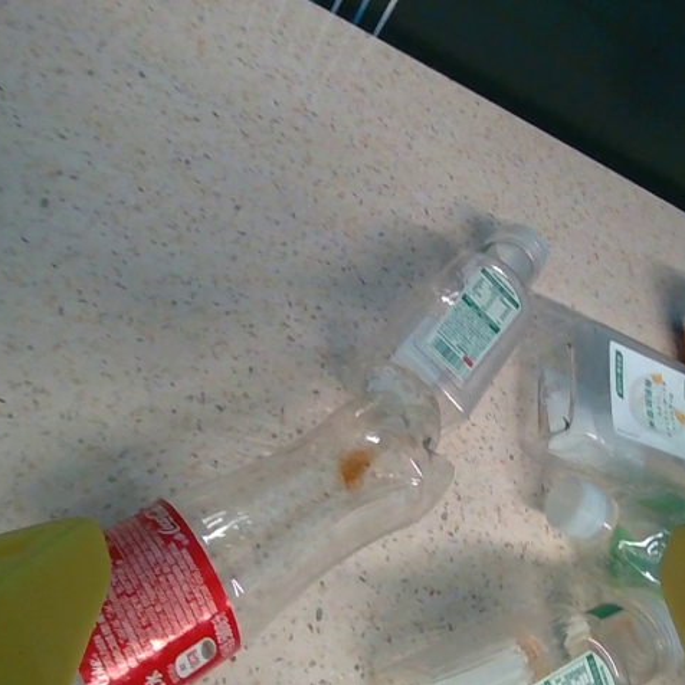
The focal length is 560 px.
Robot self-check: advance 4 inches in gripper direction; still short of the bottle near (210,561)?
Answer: No.
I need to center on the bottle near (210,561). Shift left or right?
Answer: Going by the photo, left.
